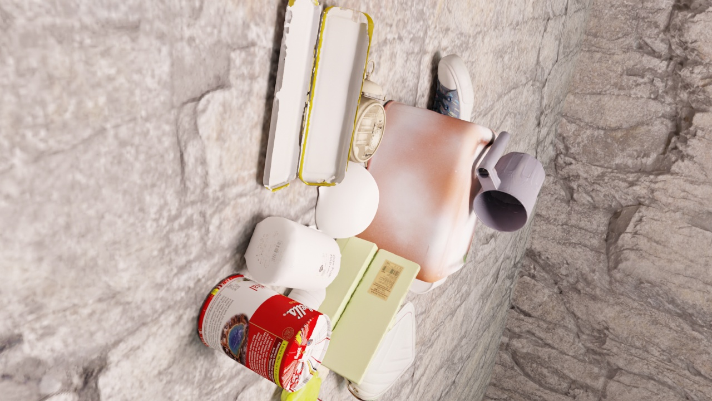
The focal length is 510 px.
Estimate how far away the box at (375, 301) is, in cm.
71.3
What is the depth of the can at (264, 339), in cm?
55.5
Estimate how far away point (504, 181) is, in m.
0.741
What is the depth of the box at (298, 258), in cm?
62.4
